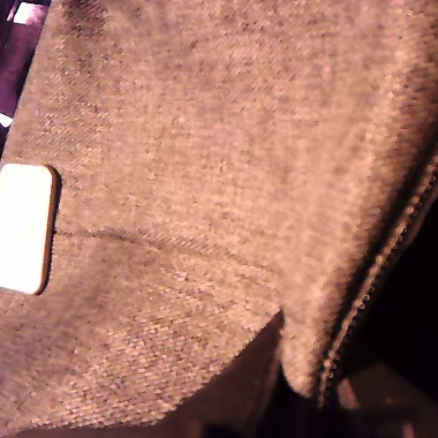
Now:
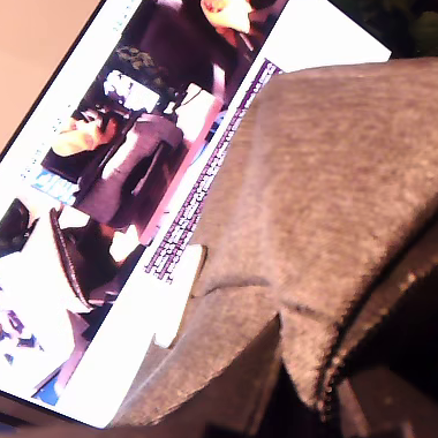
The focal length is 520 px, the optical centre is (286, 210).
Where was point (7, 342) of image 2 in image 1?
out of view
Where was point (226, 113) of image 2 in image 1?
out of view
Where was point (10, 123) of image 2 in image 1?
out of view
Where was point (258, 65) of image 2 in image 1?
out of view
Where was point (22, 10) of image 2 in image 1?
out of view
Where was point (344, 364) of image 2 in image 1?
on the gripper
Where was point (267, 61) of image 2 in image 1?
out of view
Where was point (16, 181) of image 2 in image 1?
out of view
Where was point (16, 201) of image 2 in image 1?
out of view
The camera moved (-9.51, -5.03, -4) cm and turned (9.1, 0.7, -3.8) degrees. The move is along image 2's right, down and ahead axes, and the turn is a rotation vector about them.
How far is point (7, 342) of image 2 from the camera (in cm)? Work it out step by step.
Same point in image 1: out of view, so can't triangulate
Depth: about 49.9 cm
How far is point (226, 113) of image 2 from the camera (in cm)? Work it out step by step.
Same point in image 1: out of view, so can't triangulate
Depth: about 58.0 cm
